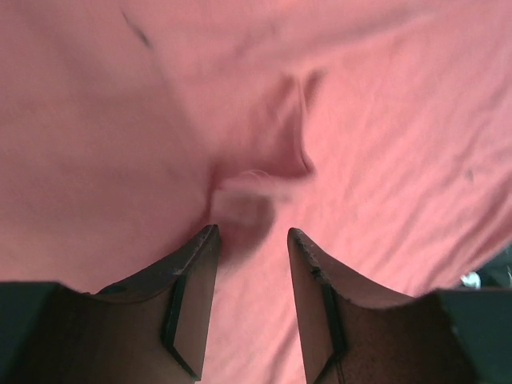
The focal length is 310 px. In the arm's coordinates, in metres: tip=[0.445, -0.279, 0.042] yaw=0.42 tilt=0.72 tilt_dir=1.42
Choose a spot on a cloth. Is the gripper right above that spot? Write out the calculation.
Cloth: at (347, 122)
Going straight down, the gripper lands at: (238, 222)
Gap right in the picture ~ 0.065 m
Gap up in the picture ~ 0.052 m
Picture right, in the arm's axes = (cos(yaw), sin(yaw)) = (cos(0.42), sin(0.42)) = (0.913, 0.408)
Picture up, in the arm's axes = (-sin(yaw), cos(yaw)) = (-0.408, 0.913)
Move = gap right * picture right + gap up * picture up = 0.065 * (0.913, 0.408) + 0.052 * (-0.408, 0.913) = (0.038, 0.074) m
Target = tip + move = (0.445, -0.279) + (0.038, 0.074) = (0.483, -0.205) m
Distance to move = sqrt(0.038**2 + 0.074**2) = 0.083 m
Lined up (within 0.02 m)? 0.083 >= 0.02, so no
